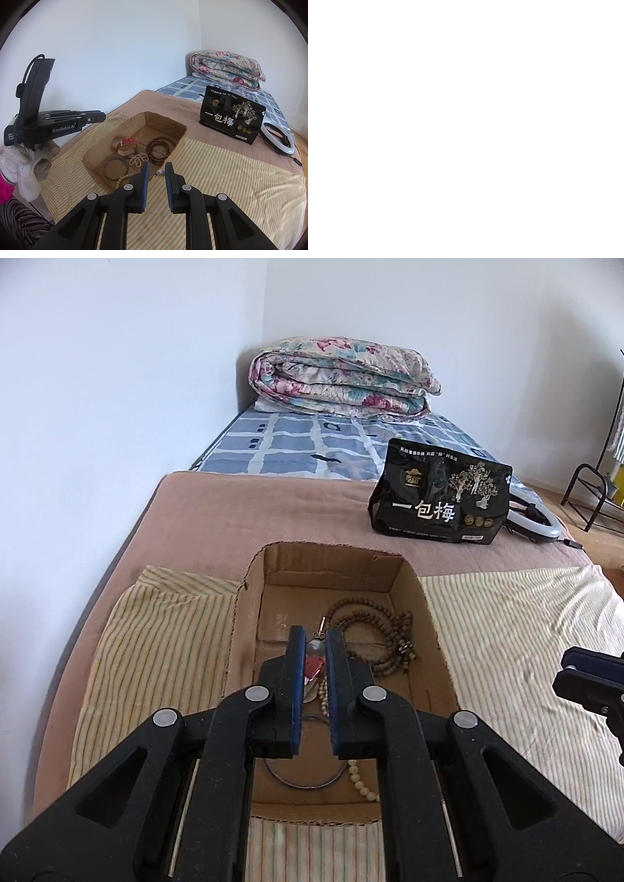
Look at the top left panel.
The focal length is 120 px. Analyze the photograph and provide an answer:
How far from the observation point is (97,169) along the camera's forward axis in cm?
29.8

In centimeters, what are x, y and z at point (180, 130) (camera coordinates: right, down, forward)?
(7.5, -0.9, 34.7)

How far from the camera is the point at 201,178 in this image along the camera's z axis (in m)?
0.267

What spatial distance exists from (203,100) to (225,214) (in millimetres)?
403

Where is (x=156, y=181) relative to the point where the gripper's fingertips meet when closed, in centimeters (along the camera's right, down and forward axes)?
(0.1, 8.1, 14.2)

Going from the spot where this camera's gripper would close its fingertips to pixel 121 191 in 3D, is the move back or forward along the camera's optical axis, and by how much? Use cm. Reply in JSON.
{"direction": "back", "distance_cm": 5.9}

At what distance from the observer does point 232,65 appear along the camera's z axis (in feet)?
2.455

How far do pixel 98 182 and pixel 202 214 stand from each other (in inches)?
9.13

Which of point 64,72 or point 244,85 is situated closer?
point 64,72

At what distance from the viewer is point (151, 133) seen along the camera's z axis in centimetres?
39.7

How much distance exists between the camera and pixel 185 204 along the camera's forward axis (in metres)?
0.065

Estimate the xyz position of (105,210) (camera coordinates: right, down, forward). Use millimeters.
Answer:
(-33, 51, 62)

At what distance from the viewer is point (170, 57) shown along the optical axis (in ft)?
2.539

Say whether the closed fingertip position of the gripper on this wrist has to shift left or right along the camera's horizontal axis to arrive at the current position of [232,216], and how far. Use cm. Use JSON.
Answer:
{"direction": "right", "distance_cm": 4.6}

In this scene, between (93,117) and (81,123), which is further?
(93,117)

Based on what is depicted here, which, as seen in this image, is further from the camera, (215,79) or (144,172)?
(215,79)

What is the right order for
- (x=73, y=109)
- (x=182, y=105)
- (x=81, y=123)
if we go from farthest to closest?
(x=182, y=105) > (x=73, y=109) > (x=81, y=123)

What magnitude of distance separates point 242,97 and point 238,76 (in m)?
0.777

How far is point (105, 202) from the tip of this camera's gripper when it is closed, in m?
0.074

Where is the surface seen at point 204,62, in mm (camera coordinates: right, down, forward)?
(458, -656, 889)

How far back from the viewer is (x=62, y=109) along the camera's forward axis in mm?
352

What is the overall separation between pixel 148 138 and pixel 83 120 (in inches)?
9.81

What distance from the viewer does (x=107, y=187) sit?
0.780 feet

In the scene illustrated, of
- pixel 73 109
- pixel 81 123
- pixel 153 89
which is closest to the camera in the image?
pixel 81 123

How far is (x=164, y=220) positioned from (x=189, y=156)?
187 millimetres

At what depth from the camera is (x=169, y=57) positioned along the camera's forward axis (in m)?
0.764

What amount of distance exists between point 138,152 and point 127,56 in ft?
1.588
